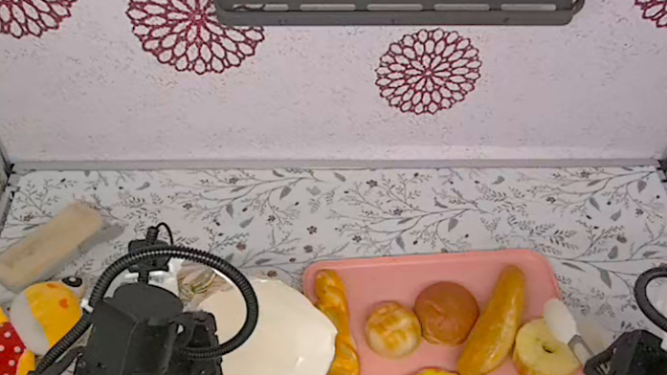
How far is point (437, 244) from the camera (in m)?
1.136
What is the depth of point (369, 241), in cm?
113.8
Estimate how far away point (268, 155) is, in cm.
127.6
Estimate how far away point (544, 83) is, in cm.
116.9
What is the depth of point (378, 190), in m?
1.211
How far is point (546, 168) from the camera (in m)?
1.248
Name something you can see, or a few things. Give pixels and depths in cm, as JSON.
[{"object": "round orange fake bun", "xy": [447, 313], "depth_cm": 99.0}, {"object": "small round glazed bun", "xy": [391, 329], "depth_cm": 98.2}, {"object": "pink plastic tray", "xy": [372, 282], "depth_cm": 108.7}]
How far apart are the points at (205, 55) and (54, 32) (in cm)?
22.7
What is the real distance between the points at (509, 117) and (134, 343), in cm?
88.3
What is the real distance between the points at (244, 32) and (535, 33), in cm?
44.7
